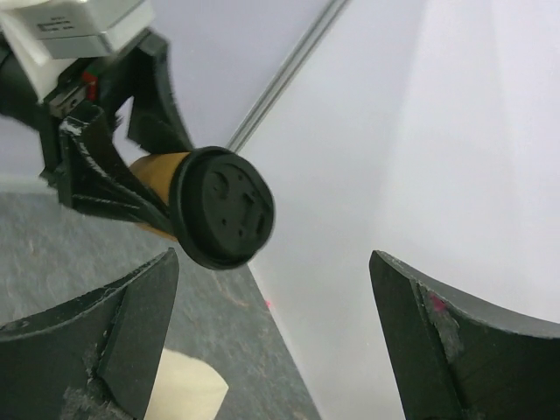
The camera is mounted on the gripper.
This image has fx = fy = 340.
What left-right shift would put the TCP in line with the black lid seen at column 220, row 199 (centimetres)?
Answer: left by 3.5 cm
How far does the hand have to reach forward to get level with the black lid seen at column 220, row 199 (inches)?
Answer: around 2.8 in
